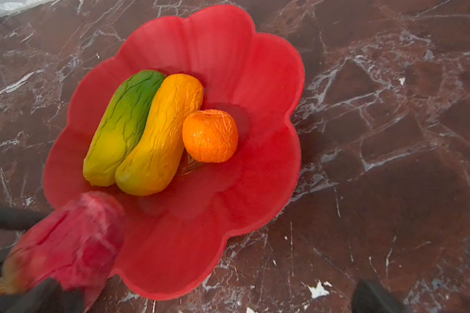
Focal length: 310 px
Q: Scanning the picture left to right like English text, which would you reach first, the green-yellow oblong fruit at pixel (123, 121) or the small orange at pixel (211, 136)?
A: the green-yellow oblong fruit
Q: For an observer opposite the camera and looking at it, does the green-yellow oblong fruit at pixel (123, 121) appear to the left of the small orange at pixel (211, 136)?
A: no
